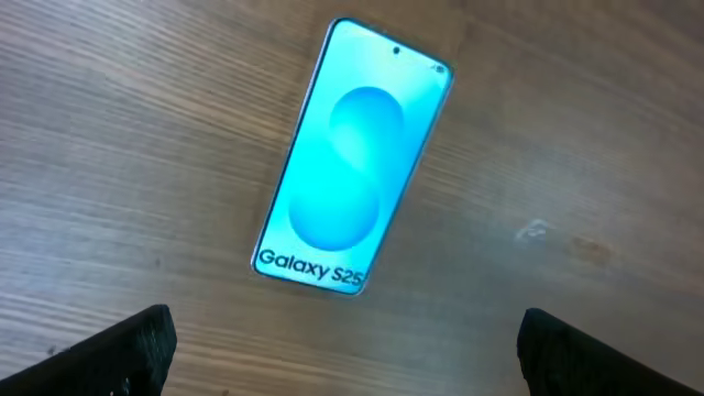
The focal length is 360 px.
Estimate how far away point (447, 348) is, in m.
0.27
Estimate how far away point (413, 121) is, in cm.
19.2
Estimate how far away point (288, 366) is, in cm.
24.2
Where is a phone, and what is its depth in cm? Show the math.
Position in the image: (380, 83)
Edges: (311, 283), (395, 39)
Size in pixels = sqrt((395 - 311)^2 + (283 - 39)^2) = 258 px
Physical size: about 14.3 cm
Depth = focal length * physical size / size in pixels = 360 * 14.3 / 258 = 20.0 cm
